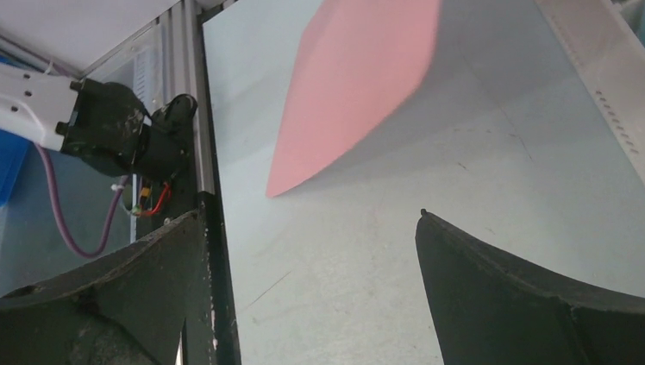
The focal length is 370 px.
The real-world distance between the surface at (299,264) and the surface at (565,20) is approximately twelve inches.
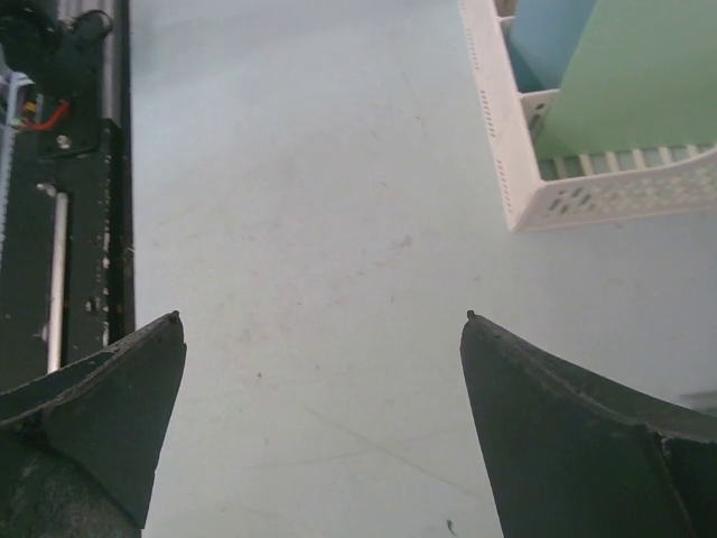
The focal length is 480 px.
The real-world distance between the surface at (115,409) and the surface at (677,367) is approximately seventeen inches.
